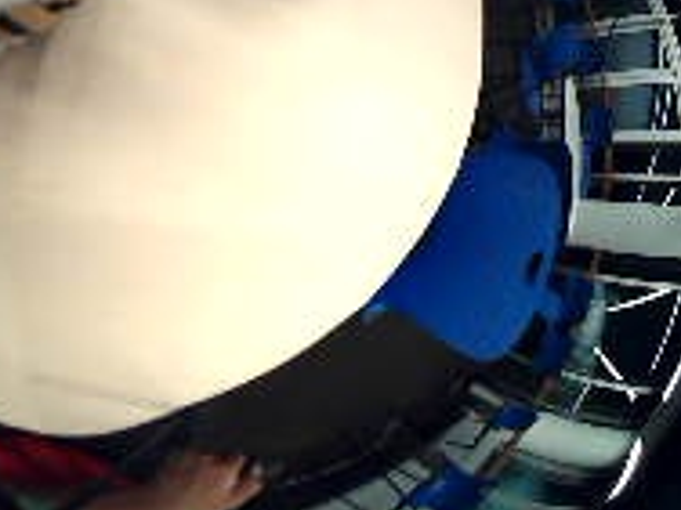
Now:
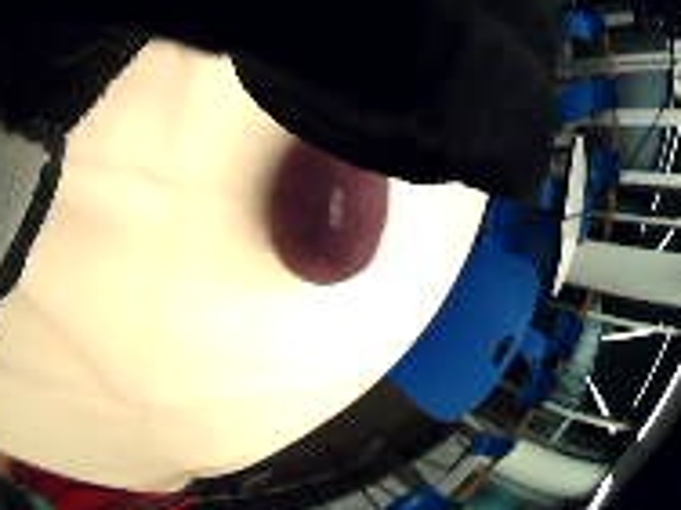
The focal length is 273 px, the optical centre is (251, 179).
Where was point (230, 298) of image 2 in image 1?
out of view
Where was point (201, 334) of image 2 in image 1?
[116, 42]
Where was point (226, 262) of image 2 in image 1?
out of view
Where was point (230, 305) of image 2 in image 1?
[160, 5]
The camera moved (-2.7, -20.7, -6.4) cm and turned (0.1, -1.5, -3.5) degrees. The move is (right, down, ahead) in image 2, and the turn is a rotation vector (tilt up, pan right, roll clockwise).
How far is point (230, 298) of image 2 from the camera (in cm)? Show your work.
In image 1: out of view, so can't triangulate
Depth: about 20.4 cm
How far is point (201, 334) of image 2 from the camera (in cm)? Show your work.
In image 1: (116, 42)
Lens distortion: too large to triangulate
Depth: about 20.0 cm
